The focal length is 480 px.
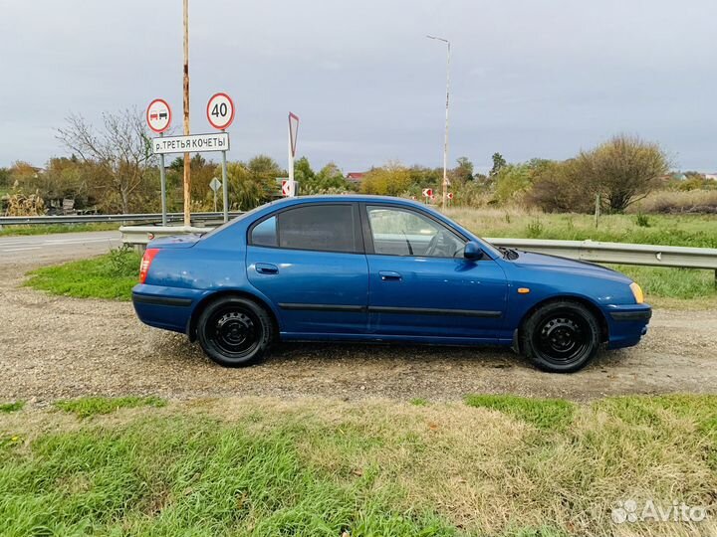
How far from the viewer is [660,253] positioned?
759 centimetres

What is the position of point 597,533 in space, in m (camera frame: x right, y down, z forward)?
(1.11, 1.24, 2.26)

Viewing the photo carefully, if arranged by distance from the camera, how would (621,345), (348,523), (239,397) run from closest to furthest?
(348,523) → (239,397) → (621,345)

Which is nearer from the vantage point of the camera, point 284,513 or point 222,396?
point 284,513

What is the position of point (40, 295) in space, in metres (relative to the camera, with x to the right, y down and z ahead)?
(-4.68, 0.40, 7.12)

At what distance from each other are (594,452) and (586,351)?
67.7 inches

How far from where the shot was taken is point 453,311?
4.21m

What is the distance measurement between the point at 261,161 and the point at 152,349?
43142 millimetres

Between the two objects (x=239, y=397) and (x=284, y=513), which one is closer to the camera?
(x=284, y=513)

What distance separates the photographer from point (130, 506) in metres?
2.32

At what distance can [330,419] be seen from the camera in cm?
323

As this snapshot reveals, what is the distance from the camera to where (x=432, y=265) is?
4219 mm

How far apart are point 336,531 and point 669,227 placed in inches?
797

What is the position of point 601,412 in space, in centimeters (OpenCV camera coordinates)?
(164, 97, 326)

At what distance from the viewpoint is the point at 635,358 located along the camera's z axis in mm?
4723

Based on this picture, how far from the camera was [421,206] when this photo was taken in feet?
14.8

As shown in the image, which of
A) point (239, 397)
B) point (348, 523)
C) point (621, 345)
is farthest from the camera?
point (621, 345)

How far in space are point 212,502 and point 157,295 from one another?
238cm

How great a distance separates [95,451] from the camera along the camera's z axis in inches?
105

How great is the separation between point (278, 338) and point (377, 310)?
95cm

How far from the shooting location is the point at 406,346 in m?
4.96

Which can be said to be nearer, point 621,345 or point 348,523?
point 348,523

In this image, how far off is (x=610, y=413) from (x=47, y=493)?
11.0 ft
